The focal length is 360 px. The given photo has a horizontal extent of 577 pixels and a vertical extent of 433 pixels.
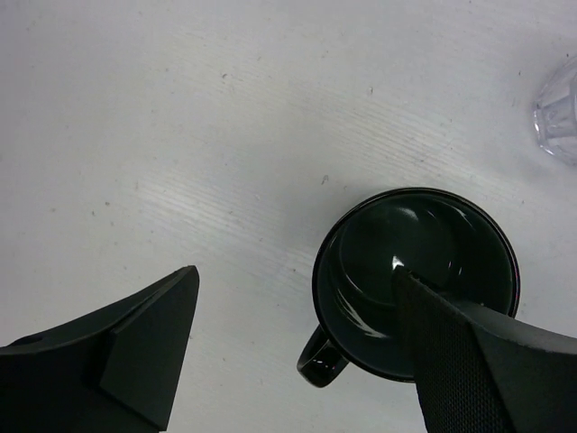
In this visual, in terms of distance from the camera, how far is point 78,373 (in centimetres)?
7.3

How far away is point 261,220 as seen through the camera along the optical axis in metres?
0.255

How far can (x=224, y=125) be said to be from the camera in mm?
250

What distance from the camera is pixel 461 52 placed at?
0.219 metres

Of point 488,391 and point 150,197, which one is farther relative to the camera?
point 150,197

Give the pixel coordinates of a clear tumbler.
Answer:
[559, 112]

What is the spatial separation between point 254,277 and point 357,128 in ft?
0.419

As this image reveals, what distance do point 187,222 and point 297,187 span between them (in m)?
0.086

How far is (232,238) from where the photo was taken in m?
0.260

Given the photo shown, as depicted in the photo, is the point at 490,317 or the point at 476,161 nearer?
the point at 490,317

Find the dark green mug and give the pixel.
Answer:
[419, 239]

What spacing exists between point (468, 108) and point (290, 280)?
0.539ft

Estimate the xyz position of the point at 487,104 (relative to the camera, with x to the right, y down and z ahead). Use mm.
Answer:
(120, -74, 220)

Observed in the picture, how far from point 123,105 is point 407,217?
216 millimetres

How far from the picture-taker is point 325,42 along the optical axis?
0.759 feet

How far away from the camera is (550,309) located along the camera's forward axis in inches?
9.08

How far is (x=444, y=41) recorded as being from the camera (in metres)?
0.220

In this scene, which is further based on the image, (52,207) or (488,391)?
(52,207)

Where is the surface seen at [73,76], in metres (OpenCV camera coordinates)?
(-0.167, -0.110, 0.264)
